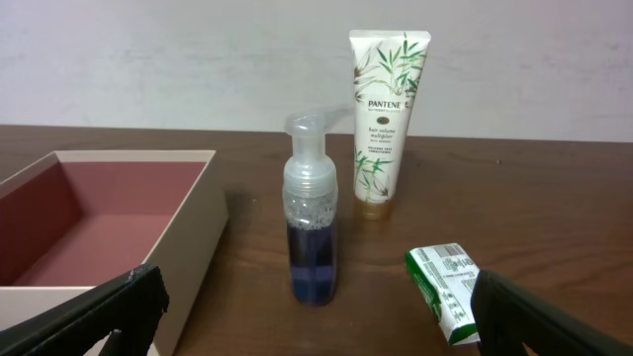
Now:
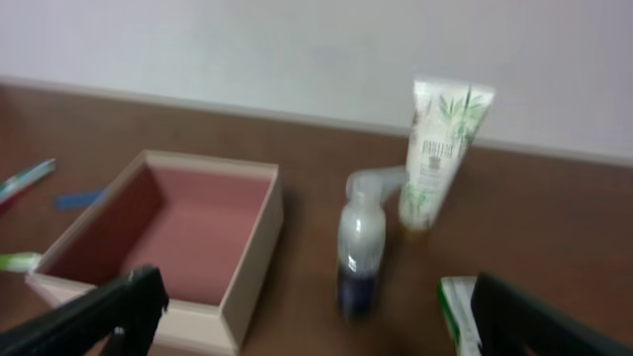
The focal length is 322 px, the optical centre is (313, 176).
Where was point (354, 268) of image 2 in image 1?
[305, 227]
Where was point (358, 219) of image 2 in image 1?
[303, 165]
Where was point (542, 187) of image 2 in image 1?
[491, 166]
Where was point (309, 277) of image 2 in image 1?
[258, 270]
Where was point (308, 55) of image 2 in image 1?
[247, 60]
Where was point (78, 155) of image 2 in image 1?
out of view
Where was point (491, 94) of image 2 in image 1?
[427, 39]
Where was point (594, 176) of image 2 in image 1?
[535, 154]
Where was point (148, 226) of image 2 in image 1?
[58, 240]
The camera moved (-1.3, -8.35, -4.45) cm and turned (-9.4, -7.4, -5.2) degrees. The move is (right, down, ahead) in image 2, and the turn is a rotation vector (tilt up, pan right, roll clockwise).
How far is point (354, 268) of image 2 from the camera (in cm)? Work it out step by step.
In image 1: (305, 227)
Lens distortion: small
Corrected for the turn = (305, 227) rotated by (9.4, 7.4, 5.2) degrees = (344, 175)
Parallax in y = 175 - 268 = -93 px
Pixels from centre = 175 - 176 = -1 px
Depth = (focal length * move down - pixels from centre * move ahead) / parallax = (322 * (-8.35) - (-1) * (-4.45)) / (-93) = (-2688.7 - 4.45) / (-93) = -2693.15 / (-93) = 29.0 cm
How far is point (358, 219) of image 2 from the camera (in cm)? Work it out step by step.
In image 1: (303, 165)
Lens distortion: small
Corrected for the turn = (303, 165) rotated by (9.4, 7.4, 5.2) degrees = (348, 112)
Parallax in y = 112 - 219 = -107 px
Pixels from centre = 112 - 176 = -64 px
Depth = (focal length * move down - pixels from centre * move ahead) / parallax = (322 * (-8.35) - (-64) * (-4.45)) / (-107) = (-2688.7 - 284.8) / (-107) = -2973.5 / (-107) = 27.8 cm
